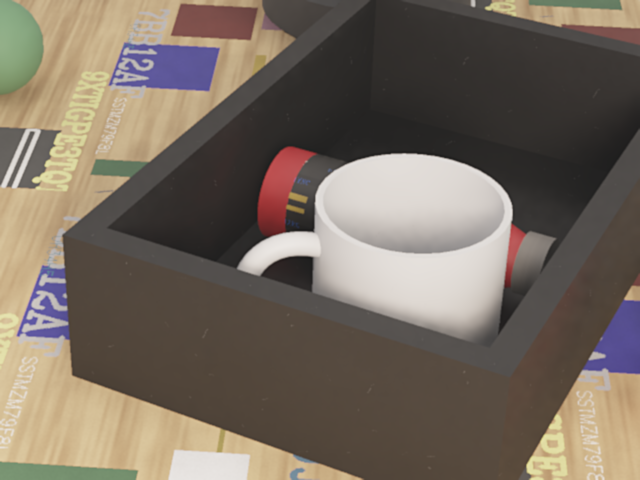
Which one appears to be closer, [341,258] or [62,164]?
[341,258]

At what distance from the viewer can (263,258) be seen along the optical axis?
655mm

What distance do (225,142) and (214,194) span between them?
26 millimetres

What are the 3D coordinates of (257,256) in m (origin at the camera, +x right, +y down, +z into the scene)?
(-0.026, 0.007, 0.655)

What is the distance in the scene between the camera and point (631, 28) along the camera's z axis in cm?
101.8

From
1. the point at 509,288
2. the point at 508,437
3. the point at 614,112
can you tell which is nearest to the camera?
the point at 508,437

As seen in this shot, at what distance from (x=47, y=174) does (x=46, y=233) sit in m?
0.058

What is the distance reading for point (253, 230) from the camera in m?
0.796

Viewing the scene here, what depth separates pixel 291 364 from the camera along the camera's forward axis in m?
0.633

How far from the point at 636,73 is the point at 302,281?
0.213 meters

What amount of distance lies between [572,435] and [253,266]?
0.156 m

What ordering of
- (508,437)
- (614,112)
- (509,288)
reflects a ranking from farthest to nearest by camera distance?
(614,112) > (509,288) > (508,437)

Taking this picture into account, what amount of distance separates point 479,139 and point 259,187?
0.499ft

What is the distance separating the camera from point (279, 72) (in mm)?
787

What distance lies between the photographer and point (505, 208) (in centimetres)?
66.2

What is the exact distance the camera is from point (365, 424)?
631 millimetres

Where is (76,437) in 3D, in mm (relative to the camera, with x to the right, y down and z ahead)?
(-103, 84, 663)

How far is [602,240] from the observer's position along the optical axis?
26.51 inches

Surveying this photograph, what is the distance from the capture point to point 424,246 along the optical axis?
71.9 centimetres

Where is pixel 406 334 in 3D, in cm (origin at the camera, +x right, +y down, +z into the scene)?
(3.3, 3.7, 60.6)

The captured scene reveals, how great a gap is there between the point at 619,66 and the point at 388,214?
0.614ft

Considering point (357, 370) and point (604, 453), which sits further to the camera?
point (604, 453)

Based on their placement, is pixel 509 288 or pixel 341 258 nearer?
pixel 341 258
